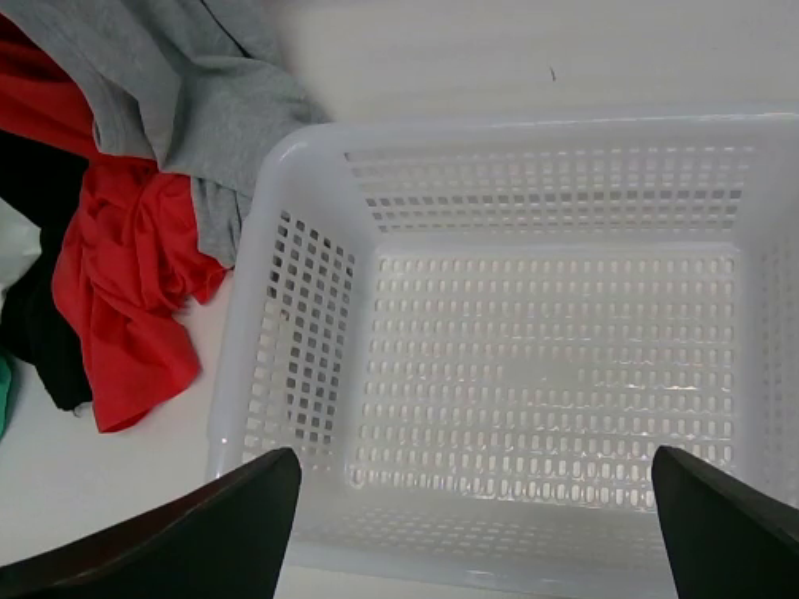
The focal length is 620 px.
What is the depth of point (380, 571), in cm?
31.6
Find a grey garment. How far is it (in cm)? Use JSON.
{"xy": [181, 80], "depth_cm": 43.9}
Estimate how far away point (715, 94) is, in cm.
45.4
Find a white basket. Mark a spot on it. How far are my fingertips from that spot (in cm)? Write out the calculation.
Where the fingertips would meet: at (472, 462), depth: about 14.9 cm
White basket: at (485, 310), depth: about 44.5 cm
Ahead = object depth - fingertip depth = 44.5 - 14.9 = 29.6 cm
Right of the fingertips: about 0.6 cm
Down from the fingertips: about -7.4 cm
Straight-line distance = sqrt(ahead^2 + right^2 + down^2) = sqrt(29.6^2 + 0.6^2 + (-7.4)^2) = 30.5 cm
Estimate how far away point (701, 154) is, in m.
0.359
